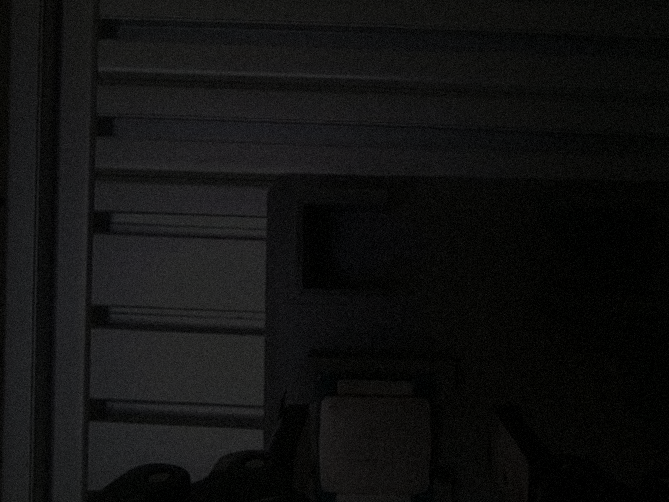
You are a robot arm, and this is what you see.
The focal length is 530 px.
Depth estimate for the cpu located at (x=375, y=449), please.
About 19.7 centimetres

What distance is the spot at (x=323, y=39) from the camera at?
About 22.0 centimetres

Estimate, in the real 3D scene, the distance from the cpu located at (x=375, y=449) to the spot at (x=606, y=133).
About 15.6 centimetres

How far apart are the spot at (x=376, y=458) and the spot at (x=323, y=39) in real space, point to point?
About 16.8 centimetres

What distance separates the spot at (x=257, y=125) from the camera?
About 22.1 centimetres

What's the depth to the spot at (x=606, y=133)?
About 21.1 centimetres

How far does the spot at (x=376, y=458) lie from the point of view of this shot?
About 19.7 centimetres

